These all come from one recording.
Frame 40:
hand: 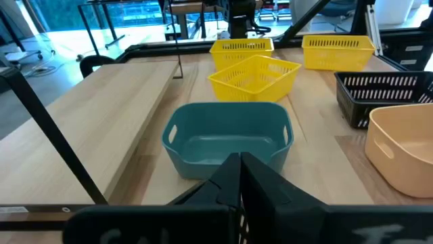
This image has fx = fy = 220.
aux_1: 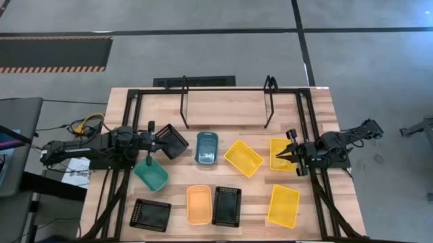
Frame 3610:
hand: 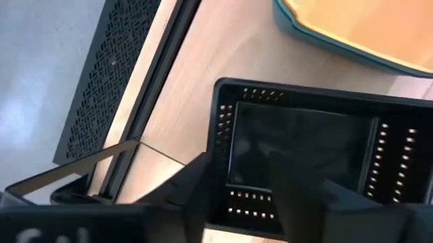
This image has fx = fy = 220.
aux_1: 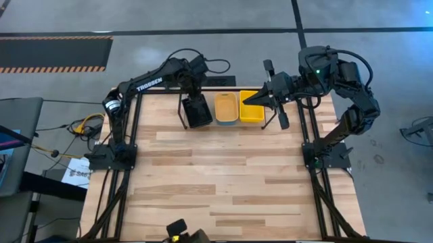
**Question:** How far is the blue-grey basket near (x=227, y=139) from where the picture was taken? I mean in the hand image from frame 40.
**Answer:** roughly 34.3 centimeters

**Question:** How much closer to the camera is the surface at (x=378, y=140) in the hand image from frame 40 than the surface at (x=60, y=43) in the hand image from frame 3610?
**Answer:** 92.6 centimeters

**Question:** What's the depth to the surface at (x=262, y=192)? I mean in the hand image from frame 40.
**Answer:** roughly 6.8 centimeters

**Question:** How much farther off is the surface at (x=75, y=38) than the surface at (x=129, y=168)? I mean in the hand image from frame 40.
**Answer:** roughly 436.1 centimeters

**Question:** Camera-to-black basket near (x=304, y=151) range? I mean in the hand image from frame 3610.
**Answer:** roughly 21.4 centimeters

